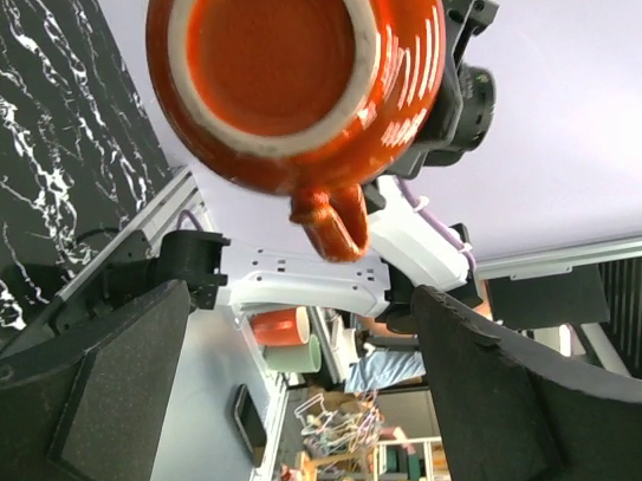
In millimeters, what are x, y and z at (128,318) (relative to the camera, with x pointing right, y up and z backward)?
(-44, -18, -103)

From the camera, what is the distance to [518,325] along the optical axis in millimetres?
958

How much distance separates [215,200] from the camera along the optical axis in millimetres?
828

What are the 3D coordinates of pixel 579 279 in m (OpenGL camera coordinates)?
(0.510, -0.077, -0.919)

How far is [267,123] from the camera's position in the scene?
0.386 feet

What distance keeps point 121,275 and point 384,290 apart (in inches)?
11.85

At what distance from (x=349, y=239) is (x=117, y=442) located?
86 millimetres

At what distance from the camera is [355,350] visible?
5.020 ft

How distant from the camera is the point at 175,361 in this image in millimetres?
132

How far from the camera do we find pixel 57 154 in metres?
0.497

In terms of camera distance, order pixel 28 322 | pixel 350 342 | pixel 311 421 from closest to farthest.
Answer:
pixel 28 322 → pixel 350 342 → pixel 311 421

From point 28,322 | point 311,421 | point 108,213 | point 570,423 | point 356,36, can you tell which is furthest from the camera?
point 311,421

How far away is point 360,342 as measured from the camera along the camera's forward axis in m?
1.536

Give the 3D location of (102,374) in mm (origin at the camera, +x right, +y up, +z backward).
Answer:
(-40, -25, -84)

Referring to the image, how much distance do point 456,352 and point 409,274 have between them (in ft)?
1.247

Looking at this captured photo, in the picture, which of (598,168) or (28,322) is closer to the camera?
(28,322)

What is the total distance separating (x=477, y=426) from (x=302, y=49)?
95 millimetres

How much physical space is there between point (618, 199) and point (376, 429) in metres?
2.880

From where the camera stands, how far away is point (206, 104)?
11.9 cm

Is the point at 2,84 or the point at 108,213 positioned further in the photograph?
the point at 108,213

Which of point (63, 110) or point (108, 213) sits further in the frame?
point (108, 213)

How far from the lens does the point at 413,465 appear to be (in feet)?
10.861

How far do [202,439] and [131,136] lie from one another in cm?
45.0
